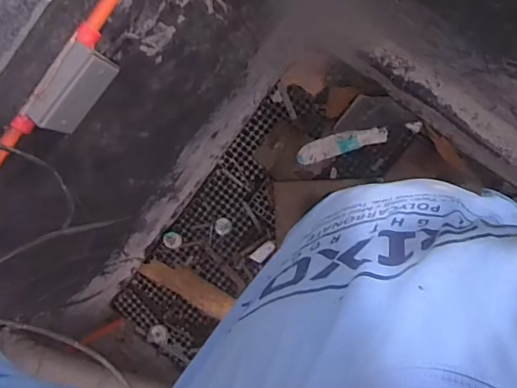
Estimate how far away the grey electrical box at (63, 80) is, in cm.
63.4
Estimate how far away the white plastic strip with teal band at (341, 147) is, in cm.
152.7
